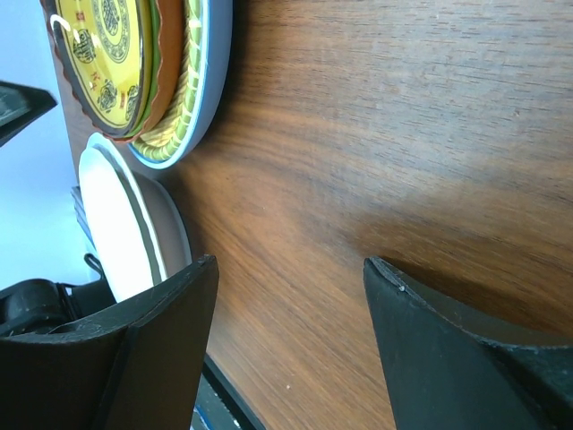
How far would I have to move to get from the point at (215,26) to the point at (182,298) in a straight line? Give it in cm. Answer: 11.9 centimetres
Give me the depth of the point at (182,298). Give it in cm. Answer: 10.3 centimetres
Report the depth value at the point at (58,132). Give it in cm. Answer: 62.2 centimetres
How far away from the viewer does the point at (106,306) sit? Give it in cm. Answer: 46.8 centimetres
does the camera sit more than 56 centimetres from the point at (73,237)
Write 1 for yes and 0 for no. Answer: 1
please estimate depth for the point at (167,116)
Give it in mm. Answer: 211 millimetres
